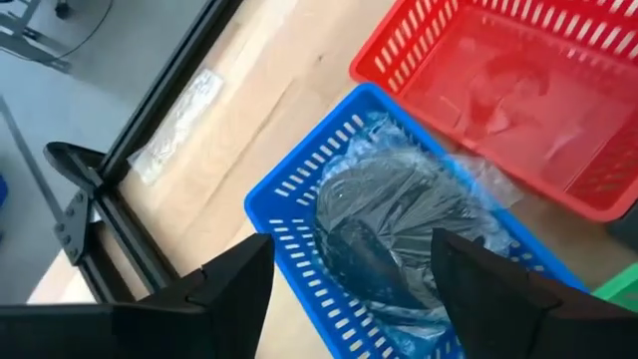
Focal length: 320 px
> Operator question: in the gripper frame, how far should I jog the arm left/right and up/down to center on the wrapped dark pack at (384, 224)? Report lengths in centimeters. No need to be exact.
right by 2 centimeters, down by 2 centimeters
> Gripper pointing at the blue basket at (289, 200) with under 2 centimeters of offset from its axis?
no
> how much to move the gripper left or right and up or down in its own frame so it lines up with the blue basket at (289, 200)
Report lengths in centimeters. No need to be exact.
left by 3 centimeters, down by 3 centimeters
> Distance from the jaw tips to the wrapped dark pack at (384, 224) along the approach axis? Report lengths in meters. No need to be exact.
0.05 meters
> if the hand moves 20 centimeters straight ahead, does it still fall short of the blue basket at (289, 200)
no
